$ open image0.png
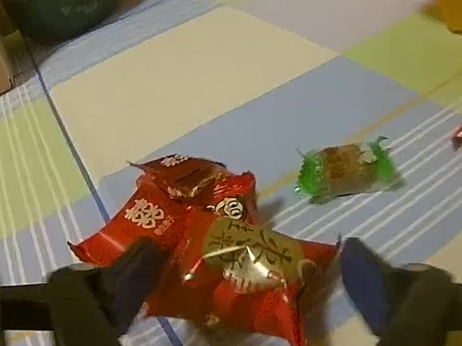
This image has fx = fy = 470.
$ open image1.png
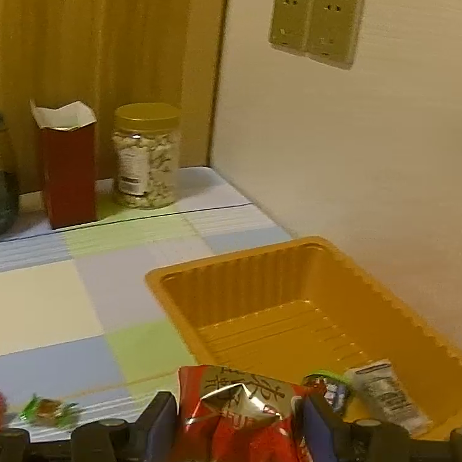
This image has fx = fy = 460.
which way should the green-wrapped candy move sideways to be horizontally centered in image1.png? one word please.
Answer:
right
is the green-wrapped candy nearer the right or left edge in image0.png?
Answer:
right
